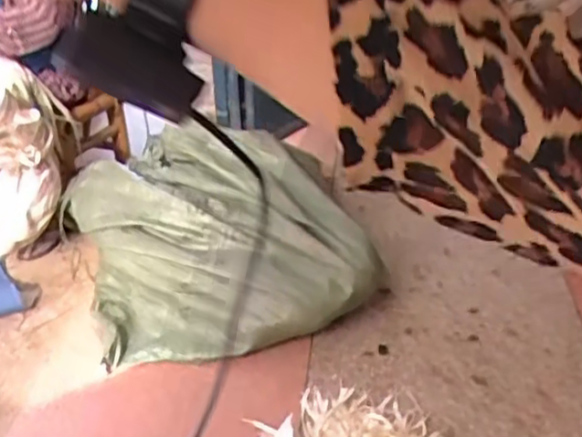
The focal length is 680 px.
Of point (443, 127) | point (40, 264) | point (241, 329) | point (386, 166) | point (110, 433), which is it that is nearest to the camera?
point (443, 127)

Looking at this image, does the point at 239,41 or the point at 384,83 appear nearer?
the point at 384,83

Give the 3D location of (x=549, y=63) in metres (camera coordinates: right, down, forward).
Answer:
(0.100, -0.060, 0.270)

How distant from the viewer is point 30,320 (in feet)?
4.868

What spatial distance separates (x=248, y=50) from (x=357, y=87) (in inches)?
5.57

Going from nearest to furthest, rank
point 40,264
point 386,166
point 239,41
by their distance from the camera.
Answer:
1. point 386,166
2. point 239,41
3. point 40,264

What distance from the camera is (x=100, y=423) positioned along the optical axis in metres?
1.201

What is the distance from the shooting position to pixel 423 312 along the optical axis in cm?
149.6

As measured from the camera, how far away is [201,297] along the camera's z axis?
4.398 feet

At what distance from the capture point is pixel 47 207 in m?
1.621

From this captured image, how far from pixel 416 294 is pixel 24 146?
92.7 centimetres

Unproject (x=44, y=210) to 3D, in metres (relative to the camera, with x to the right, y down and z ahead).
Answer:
(-0.592, -0.019, 1.610)

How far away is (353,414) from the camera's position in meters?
1.195

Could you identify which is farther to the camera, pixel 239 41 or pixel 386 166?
pixel 239 41

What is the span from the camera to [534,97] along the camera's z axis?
10.24 inches

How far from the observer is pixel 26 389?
1.310m

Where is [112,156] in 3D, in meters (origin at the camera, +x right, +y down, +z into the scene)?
(-0.520, -0.180, 1.969)

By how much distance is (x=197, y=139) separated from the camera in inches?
58.85

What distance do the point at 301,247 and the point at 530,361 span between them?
0.489 m

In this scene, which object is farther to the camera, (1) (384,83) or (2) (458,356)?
(2) (458,356)

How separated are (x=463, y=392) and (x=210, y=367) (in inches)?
18.63

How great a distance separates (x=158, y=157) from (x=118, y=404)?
60.4 centimetres

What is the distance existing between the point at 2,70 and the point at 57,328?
0.599 metres
